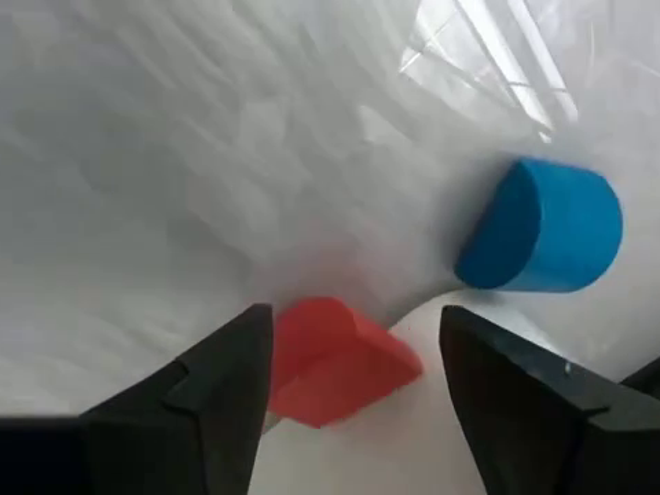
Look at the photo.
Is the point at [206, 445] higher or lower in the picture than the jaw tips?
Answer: The point at [206, 445] is lower in the picture.
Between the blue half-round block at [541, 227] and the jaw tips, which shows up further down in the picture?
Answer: In the picture, the jaw tips appear further down.
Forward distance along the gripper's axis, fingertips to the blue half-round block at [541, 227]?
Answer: 1.1 centimeters more.
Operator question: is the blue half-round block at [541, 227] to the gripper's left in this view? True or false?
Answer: False.
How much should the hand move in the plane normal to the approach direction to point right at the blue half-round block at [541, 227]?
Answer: Move 4.6 centimeters right and 2.1 centimeters up.
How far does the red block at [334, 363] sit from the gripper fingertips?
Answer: About 1.5 centimeters from the red block at [334, 363].
